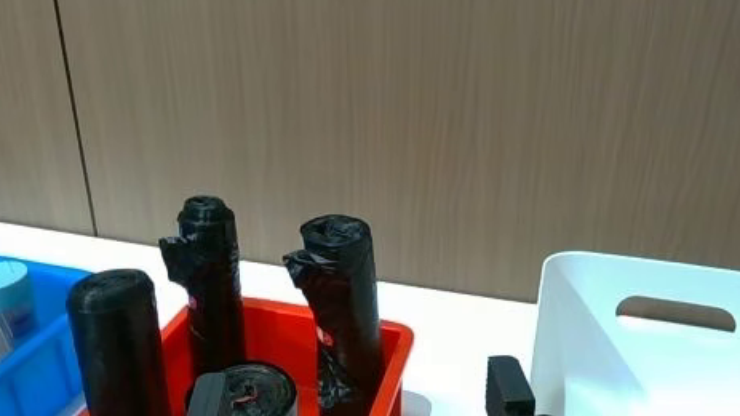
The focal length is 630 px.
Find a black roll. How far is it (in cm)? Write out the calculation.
Position in the image: (114, 317)
Edge pixels: (89, 405), (166, 393)
Apparent size = sqrt((166 - 89)**2 + (405 - 393)**2) = 78 px
Real size ~ 4.1 cm
Depth = focal length * real size / apparent size = 630 * 4.1 / 78 = 33.1 cm
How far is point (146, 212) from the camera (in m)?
0.72
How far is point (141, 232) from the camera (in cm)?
73.8
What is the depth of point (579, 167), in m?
0.55
